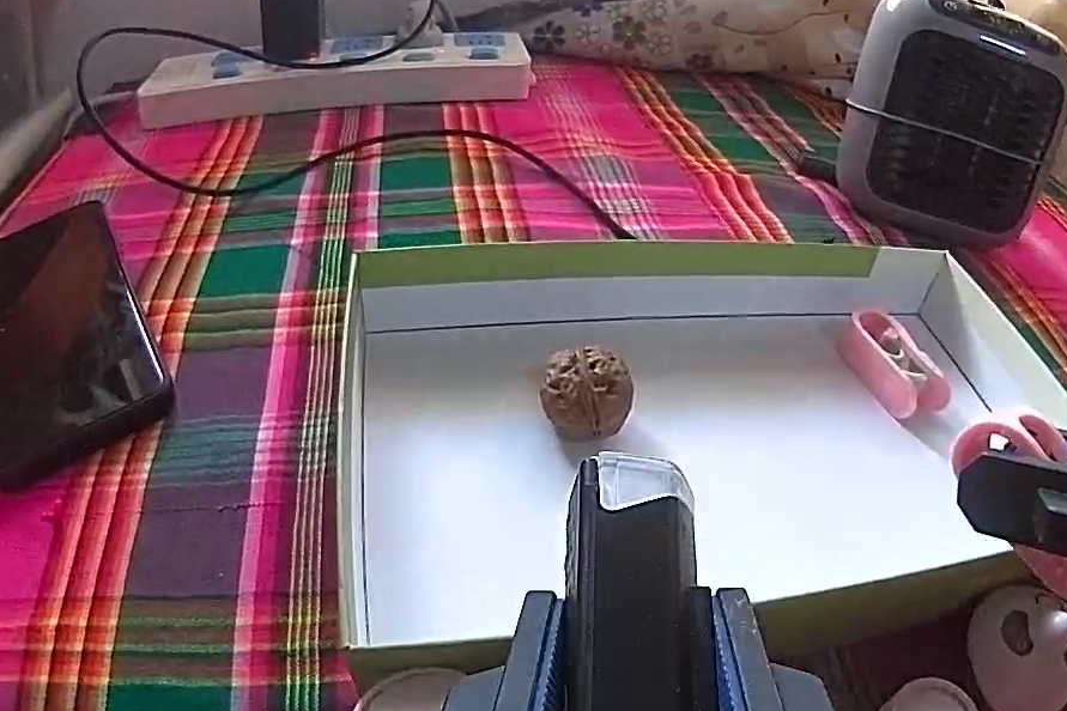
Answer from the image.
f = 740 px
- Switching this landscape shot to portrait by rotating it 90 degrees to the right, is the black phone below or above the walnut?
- Above.
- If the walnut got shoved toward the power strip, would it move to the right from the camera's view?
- No.
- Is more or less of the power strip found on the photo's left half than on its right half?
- More.
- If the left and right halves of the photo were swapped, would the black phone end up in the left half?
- No.
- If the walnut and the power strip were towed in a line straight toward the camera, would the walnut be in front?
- Yes.
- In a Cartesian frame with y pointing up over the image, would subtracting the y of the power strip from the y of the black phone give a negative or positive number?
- Negative.
